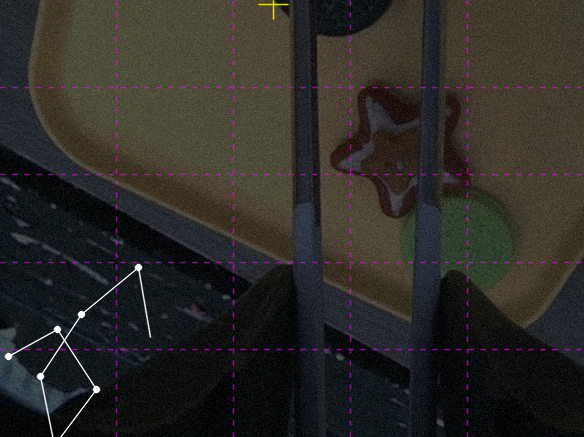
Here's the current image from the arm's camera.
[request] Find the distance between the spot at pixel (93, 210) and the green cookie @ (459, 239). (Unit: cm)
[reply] 16.4
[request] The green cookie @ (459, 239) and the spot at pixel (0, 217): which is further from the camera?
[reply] spot at pixel (0, 217)
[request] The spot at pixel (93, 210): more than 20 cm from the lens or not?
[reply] Yes
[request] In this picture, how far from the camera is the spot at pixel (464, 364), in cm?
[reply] 9.4
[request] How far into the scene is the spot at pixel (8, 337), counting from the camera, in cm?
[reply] 35.2
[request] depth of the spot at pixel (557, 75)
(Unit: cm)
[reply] 21.8
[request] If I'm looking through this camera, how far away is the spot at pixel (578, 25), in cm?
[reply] 20.8
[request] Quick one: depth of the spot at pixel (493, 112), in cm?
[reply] 23.0
